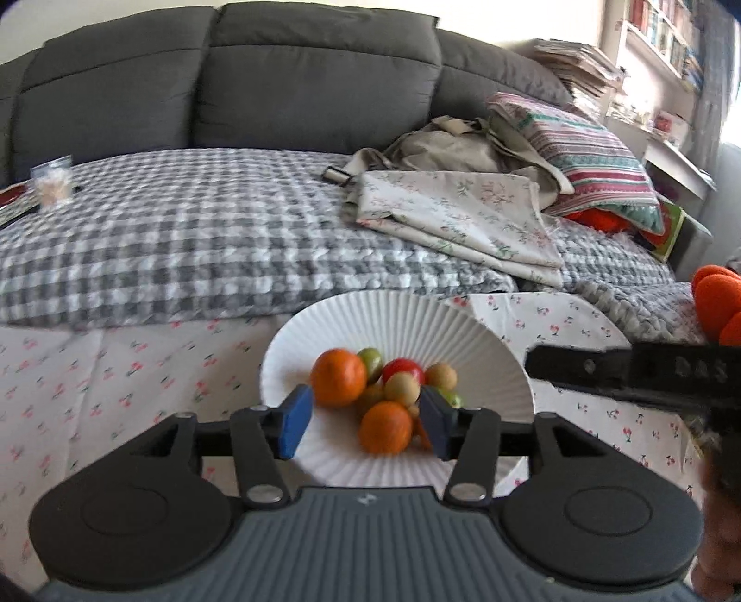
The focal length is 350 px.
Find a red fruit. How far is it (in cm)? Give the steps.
Position in the image: (404, 369)
Endpoints: (382, 370), (423, 370)
Size in pixels = 423 - 382 = 41 px
Physical size ~ 3.3 cm
Distance = focal length * physical size / size in pixels = 350 * 3.3 / 41 = 28.2 cm
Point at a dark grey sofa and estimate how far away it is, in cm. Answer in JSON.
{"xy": [277, 83], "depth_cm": 64.0}
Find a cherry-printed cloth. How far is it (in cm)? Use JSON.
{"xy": [116, 370], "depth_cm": 25.5}
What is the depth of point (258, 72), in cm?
62.6
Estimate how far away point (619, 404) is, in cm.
29.3
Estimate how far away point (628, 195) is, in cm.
50.6
